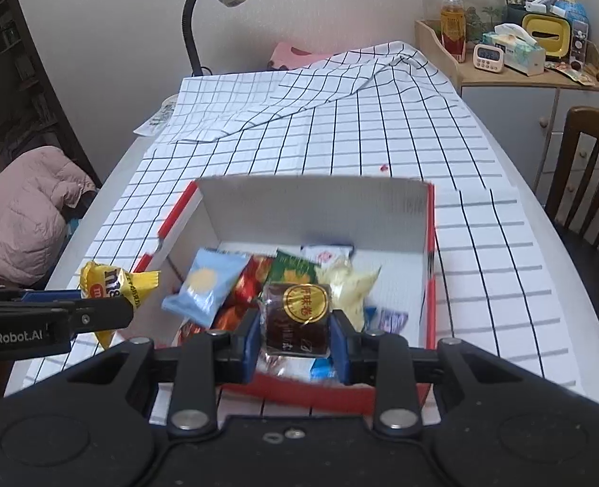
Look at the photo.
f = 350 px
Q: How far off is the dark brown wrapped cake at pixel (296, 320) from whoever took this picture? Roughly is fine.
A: 6 in
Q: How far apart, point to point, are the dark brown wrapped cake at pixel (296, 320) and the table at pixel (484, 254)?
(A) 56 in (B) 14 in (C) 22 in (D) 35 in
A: (B) 14 in
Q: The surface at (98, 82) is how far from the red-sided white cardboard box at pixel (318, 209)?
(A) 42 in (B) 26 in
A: (A) 42 in
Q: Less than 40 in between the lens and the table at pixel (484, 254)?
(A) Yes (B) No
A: (A) Yes
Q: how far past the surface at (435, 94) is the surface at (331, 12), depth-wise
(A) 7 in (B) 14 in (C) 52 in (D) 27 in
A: (A) 7 in
